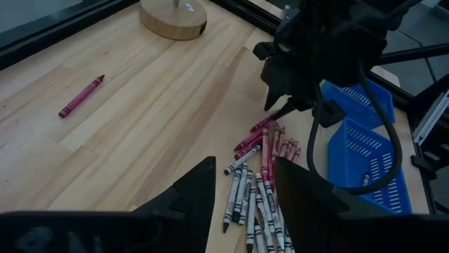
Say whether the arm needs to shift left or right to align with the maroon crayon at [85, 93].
Left

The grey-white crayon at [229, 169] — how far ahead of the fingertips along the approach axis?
19.3 cm

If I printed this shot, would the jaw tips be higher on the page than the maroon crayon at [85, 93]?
No

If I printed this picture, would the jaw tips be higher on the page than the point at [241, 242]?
Yes

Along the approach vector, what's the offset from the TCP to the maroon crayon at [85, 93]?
22.6 cm

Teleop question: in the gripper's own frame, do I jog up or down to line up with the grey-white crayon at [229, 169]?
Down

